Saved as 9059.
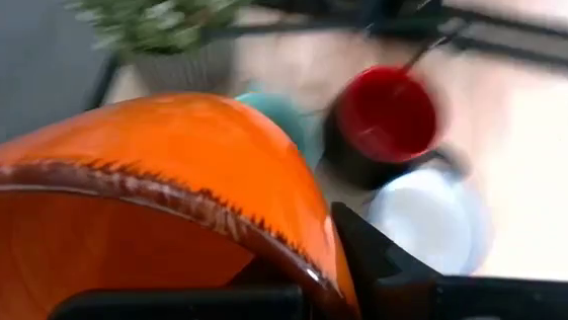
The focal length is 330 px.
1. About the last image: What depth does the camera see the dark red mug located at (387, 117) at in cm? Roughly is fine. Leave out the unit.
31
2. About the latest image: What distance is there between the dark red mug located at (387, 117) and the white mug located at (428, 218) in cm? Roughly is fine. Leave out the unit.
10
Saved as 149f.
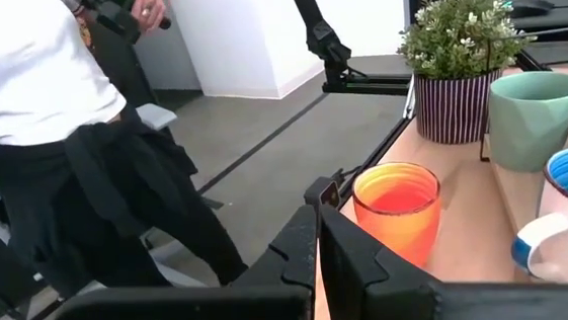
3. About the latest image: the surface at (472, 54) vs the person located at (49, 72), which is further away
person located at (49, 72)
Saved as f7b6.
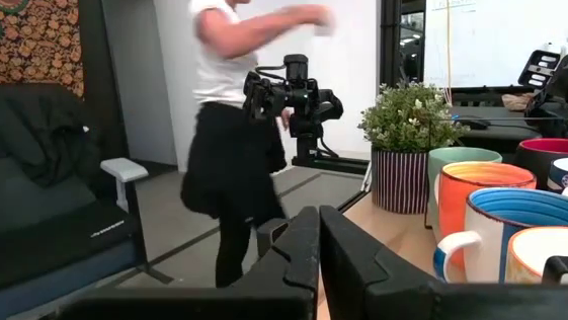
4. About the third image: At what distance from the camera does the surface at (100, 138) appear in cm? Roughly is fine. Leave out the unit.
137
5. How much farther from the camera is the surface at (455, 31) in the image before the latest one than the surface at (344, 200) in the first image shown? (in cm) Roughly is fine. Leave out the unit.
13
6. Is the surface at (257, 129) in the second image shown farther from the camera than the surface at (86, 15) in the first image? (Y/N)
Y
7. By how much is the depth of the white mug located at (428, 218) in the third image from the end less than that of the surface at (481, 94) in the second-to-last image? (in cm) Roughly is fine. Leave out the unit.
25
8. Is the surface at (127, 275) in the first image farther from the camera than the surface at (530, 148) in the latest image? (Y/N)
N
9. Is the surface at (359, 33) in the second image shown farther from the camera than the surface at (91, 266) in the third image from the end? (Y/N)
Y
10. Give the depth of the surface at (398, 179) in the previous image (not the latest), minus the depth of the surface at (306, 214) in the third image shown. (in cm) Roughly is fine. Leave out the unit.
27
